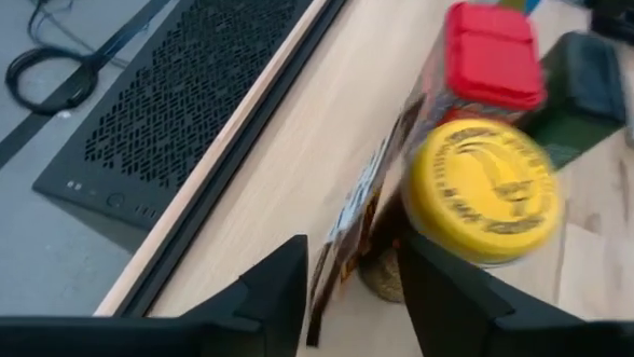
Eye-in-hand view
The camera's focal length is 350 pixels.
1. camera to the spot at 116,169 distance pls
Estimated at 53.3 cm.
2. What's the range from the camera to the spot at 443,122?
Roughly 18.7 cm.
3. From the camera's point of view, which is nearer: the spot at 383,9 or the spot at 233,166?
That's the spot at 383,9.
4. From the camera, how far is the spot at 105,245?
Looks like 106.7 cm.
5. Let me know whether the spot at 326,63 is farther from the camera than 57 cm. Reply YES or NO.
NO
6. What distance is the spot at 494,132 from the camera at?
Roughly 11.4 cm.
